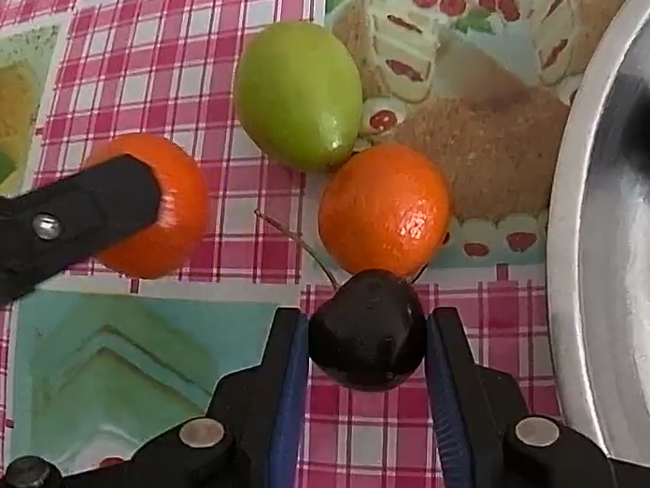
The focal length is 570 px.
Q: Would the metal bowl near 604,115 sit on the right once the photo is rotated through 180 degrees?
A: No.
Q: Which side of the metal bowl near 604,115 do I nudge, left or right, so it ends up farther from the middle of the image?
A: Left.
Q: Scanning this photo from top to bottom, which do you reach first, the green fruit near 299,95 or the dark cherry near 367,330?
A: The green fruit.
